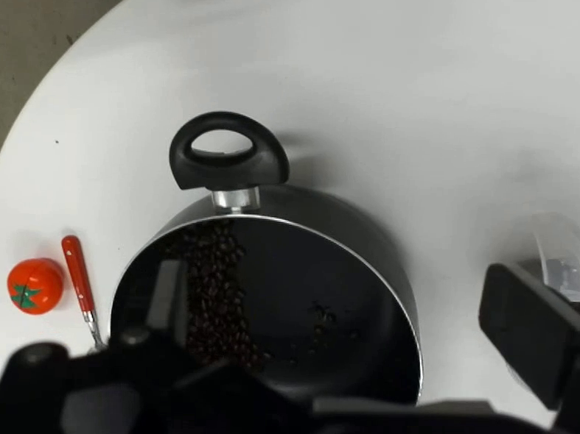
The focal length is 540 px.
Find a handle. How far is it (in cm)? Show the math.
Pixel: (247, 169)
Opposite edges: (169, 151), (284, 151)
Span in the image = 284 − 169 = 115 px
True span ≈ 8.0 cm
Depth = focal length × true span ÷ span in the image = 540 × 8.0 ÷ 115 = 37.6 cm
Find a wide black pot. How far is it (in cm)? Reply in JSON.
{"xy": [320, 262], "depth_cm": 49.6}
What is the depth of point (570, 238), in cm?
42.6
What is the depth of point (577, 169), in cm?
40.6
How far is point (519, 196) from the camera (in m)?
0.425
